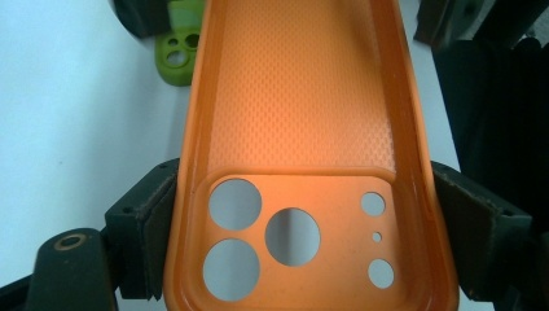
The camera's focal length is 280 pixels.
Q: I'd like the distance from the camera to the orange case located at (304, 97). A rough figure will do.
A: 9 centimeters
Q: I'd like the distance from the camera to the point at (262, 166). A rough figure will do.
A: 8 centimeters
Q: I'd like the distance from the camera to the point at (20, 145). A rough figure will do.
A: 18 centimeters
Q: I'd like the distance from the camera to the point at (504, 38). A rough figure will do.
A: 36 centimeters
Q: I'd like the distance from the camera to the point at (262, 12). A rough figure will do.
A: 12 centimeters
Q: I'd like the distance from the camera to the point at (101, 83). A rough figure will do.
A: 20 centimeters
